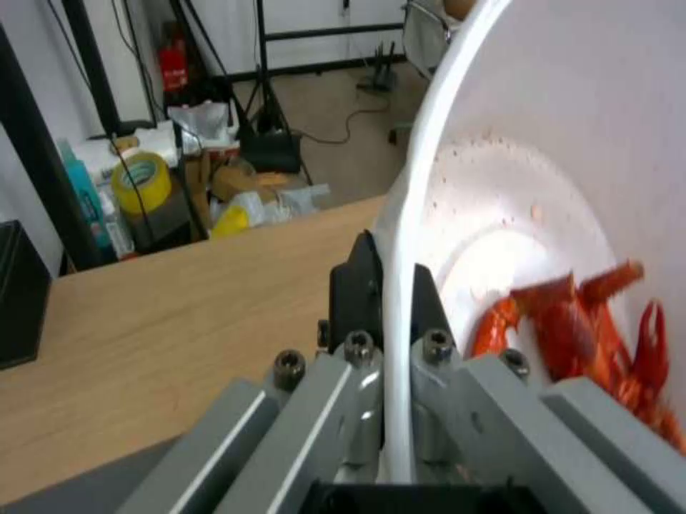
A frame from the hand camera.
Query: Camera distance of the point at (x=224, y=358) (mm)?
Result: 502 mm
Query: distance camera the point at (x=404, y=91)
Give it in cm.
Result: 277.1 cm
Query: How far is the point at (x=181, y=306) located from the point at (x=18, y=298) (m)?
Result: 0.204 m
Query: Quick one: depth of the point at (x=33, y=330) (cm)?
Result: 49.3 cm
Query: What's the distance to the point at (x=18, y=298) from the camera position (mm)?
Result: 471 mm
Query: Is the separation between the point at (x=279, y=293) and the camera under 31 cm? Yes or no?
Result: No
